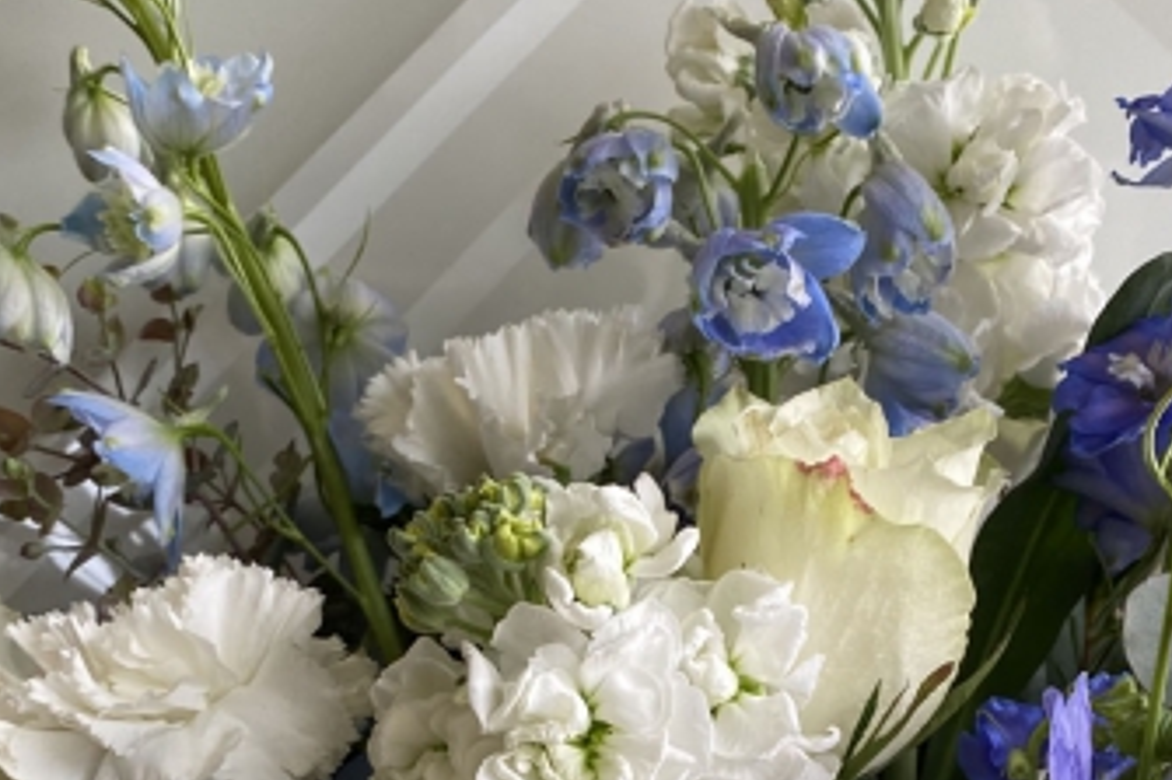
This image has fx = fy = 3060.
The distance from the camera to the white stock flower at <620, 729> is 46cm.
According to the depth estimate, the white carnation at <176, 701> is 50cm from the camera.
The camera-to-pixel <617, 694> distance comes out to 46cm.
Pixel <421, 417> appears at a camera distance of 53cm.
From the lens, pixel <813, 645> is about 49cm away.
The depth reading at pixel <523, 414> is 53cm.
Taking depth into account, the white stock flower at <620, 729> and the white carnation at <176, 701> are 8cm apart.
